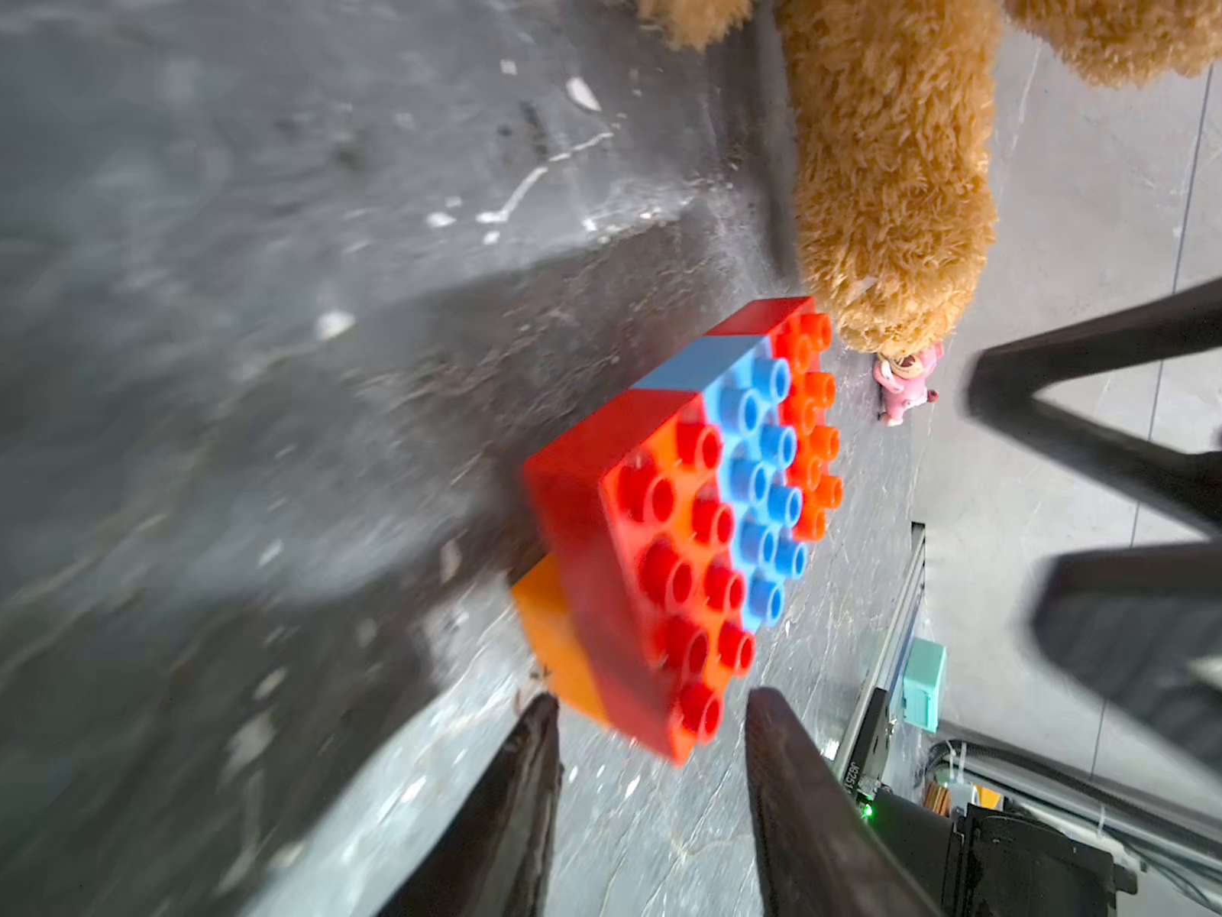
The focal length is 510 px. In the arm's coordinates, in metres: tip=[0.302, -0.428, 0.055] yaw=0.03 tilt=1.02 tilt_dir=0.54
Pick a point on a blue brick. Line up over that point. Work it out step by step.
Blue brick: at (732, 371)
Going straight down, the gripper lands at: (657, 727)
Error right in the image ≈ 0.020 m
Error up in the image ≈ 0.062 m
Image right, in the arm's axes = (cos(yaw), sin(yaw)) = (cos(0.03), sin(0.03)) = (1.000, 0.030)
Image up, in the arm's axes = (-sin(yaw), cos(yaw)) = (-0.030, 1.000)
Move = error right × image right + error up × image up = 0.020 × (1.000, 0.030) + 0.062 × (-0.030, 1.000) = (0.018, 0.063) m
Goal = tip + move = (0.302, -0.428) + (0.018, 0.063) = (0.320, -0.365) m
Distance to move = √(0.018² + 0.063²) = 0.066 m
Lined up to begin with (within 0.02 m)? 0.066 ≥ 0.02, so no
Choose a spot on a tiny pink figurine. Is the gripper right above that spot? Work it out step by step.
Tiny pink figurine: at (900, 377)
Going straight down, the gripper lands at: (657, 727)
Error right in the image ≈ 0.316 m
Error up in the image ≈ 0.078 m
Image right, in the arm's axes = (cos(yaw), sin(yaw)) = (cos(0.03), sin(0.03)) = (1.000, 0.030)
Image up, in the arm's axes = (-sin(yaw), cos(yaw)) = (-0.030, 1.000)
Move = error right × image right + error up × image up = 0.316 × (1.000, 0.030) + 0.078 × (-0.030, 1.000) = (0.314, 0.087) m
Goal = tip + move = (0.302, -0.428) + (0.314, 0.087) = (0.616, -0.341) m
Distance to move = √(0.314² + 0.087²) = 0.326 m
Lined up (within 0.02 m)? 0.326 ≥ 0.02, so no
